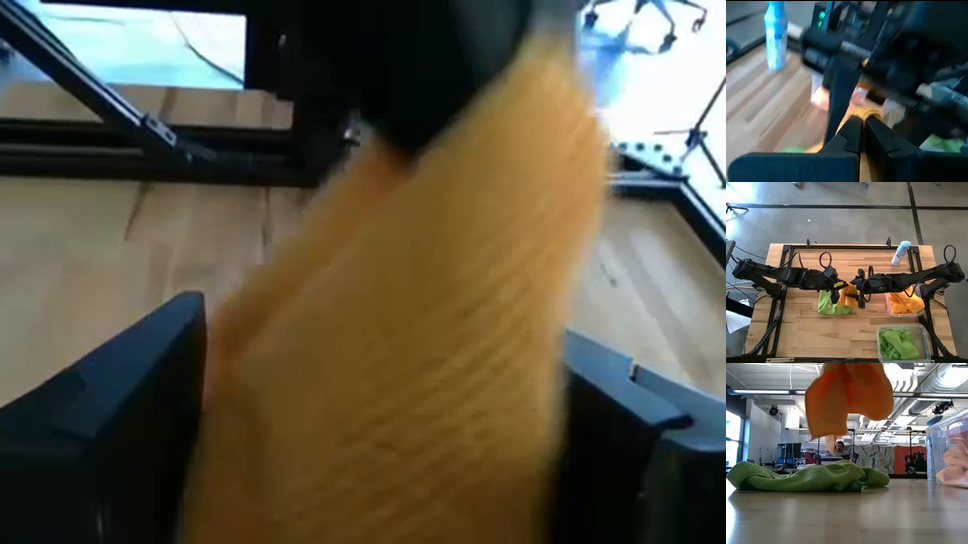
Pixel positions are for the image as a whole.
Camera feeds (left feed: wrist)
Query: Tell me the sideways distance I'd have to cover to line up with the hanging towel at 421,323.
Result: Right: 5 mm
